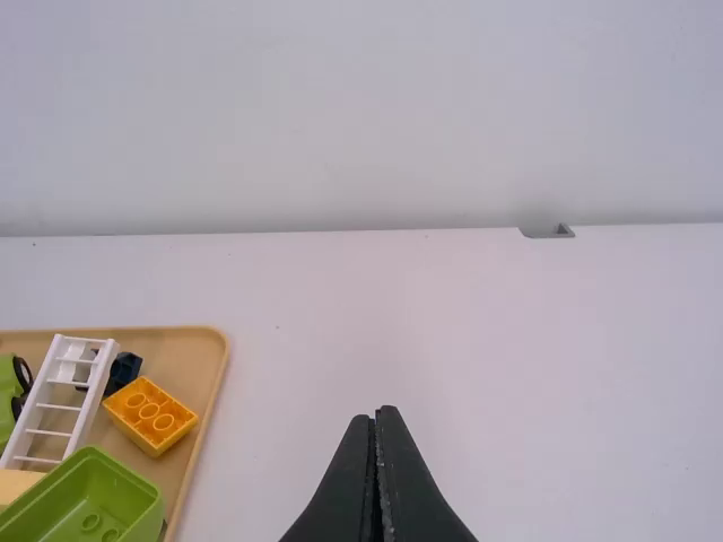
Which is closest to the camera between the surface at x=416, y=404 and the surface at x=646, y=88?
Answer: surface at x=416, y=404
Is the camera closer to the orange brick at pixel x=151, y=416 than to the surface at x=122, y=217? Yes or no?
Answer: yes
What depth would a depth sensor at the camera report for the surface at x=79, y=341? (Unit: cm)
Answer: 31.3
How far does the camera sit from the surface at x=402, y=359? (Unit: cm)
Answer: 37.1
